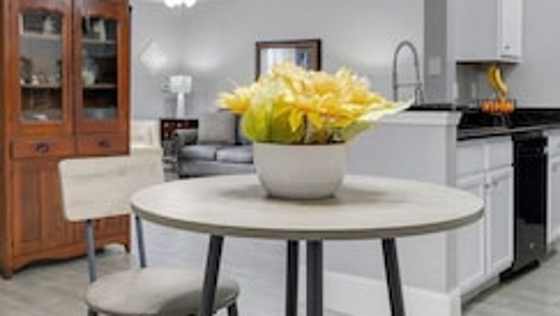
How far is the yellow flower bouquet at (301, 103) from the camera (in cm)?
129.3
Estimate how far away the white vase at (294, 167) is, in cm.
130.6
